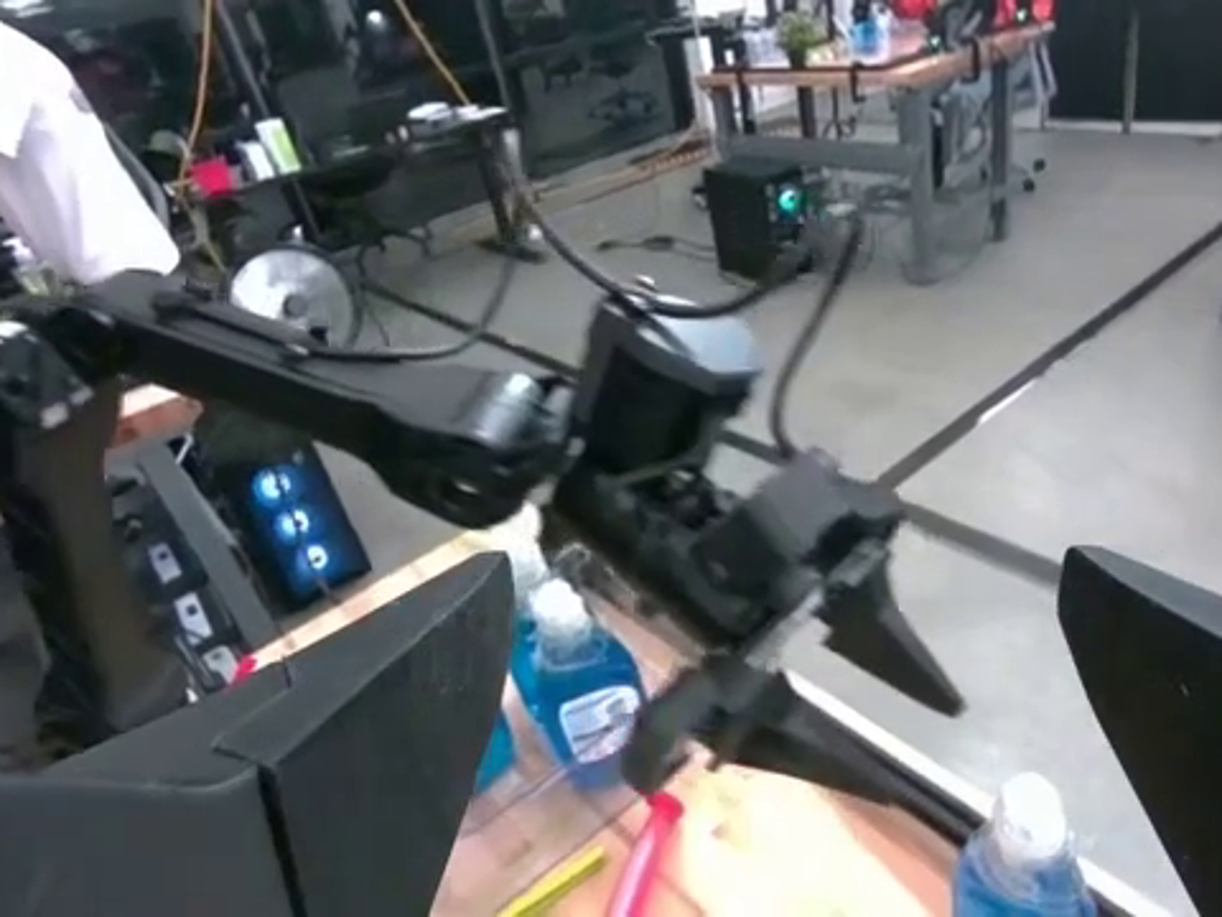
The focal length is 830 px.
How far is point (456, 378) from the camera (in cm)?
40.3
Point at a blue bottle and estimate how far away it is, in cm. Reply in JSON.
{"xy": [586, 699], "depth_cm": 56.3}
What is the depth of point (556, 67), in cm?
509.3
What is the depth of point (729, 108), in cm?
371.3
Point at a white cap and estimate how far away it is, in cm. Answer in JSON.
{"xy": [1027, 816], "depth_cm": 35.7}
